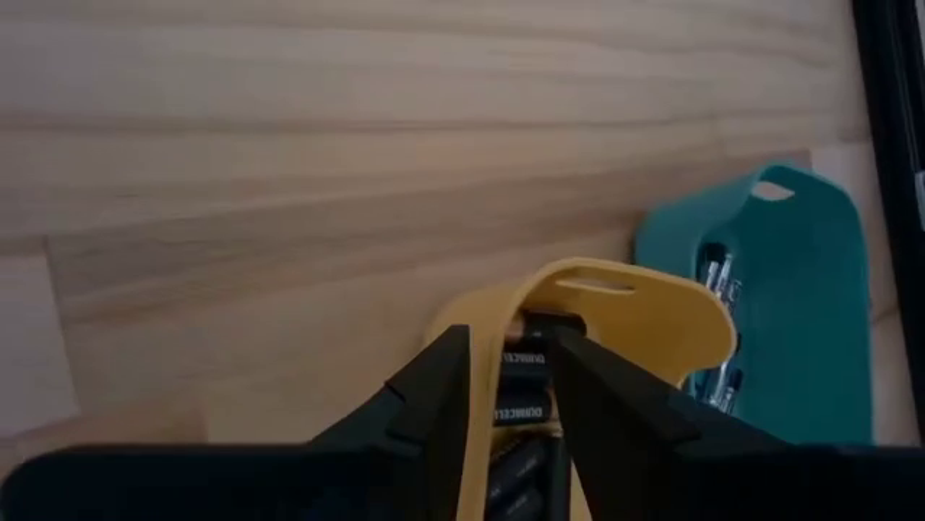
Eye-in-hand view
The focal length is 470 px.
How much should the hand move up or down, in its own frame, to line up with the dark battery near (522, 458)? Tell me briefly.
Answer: It's 2.7in down in the gripper's frame.
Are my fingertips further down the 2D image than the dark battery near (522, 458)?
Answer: No.
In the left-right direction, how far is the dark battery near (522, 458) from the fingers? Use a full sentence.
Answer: The sideways correction needed to align the end effector with the dark battery near (522, 458) is 0.4in to the right.
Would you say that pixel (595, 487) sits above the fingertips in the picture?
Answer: No.
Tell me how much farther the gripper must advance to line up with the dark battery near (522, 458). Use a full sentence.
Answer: Projected onto the approach axis, the distance from the fingertips to the dark battery near (522, 458) comes to 1.5in.
